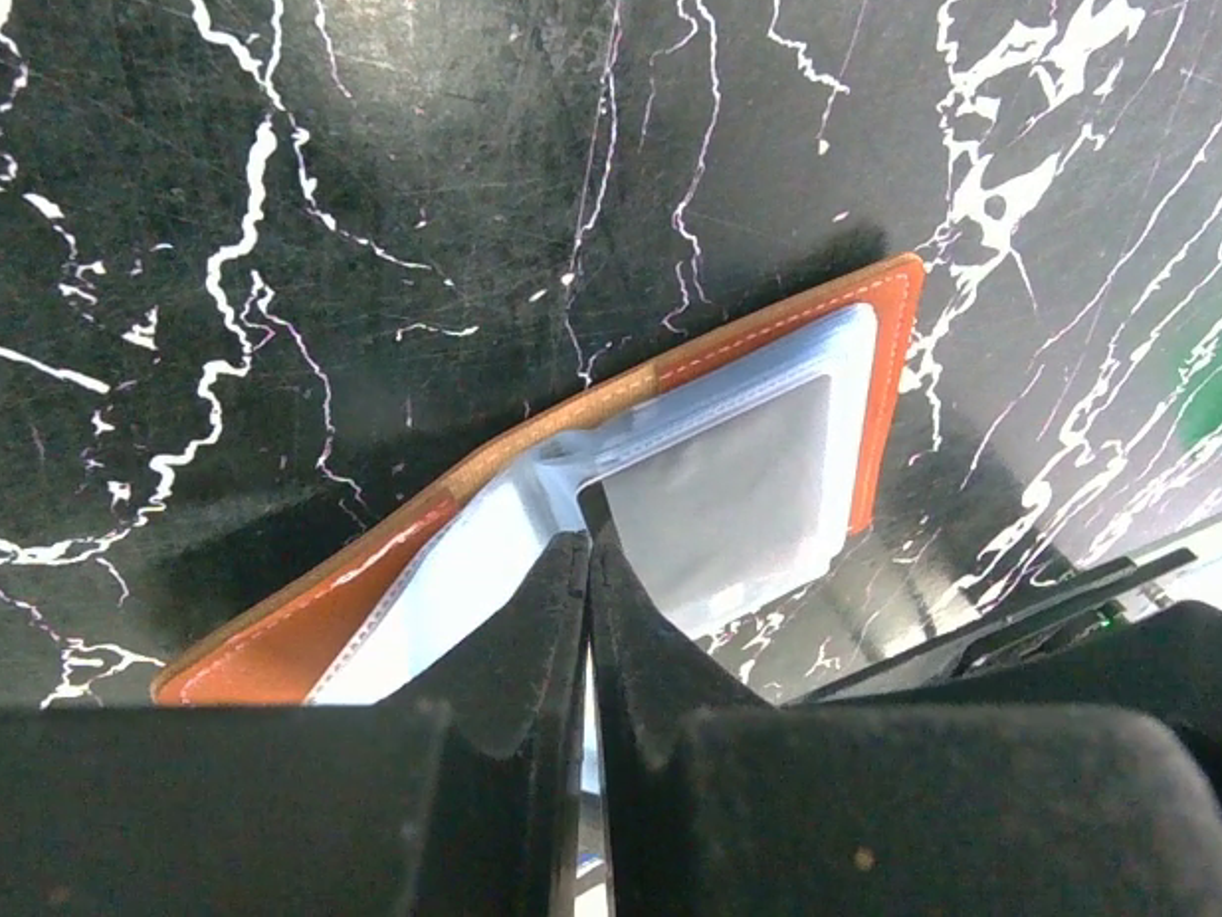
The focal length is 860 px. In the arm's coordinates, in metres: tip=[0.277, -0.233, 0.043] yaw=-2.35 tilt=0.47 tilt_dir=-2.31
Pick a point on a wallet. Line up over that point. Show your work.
Wallet: at (721, 442)
Going straight down, the gripper lands at: (549, 491)
Offset right in the picture ≈ 0.035 m
Offset up in the picture ≈ -0.001 m
Picture right, in the arm's axes = (cos(yaw), sin(yaw)) = (cos(-2.35), sin(-2.35)) = (-0.703, -0.711)
Picture up, in the arm's axes = (-sin(yaw), cos(yaw)) = (0.711, -0.703)
Move = offset right × picture right + offset up × picture up = 0.035 × (-0.703, -0.711) + (-0.001) × (0.711, -0.703) = (-0.025, -0.024) m
Goal = tip + move = (0.277, -0.233) + (-0.025, -0.024) = (0.252, -0.257) m
Length of the move = √((-0.025)² + (-0.024)²) = 0.035 m
Lined up before the move (within 0.02 m)? 0.035 ≥ 0.02, so no
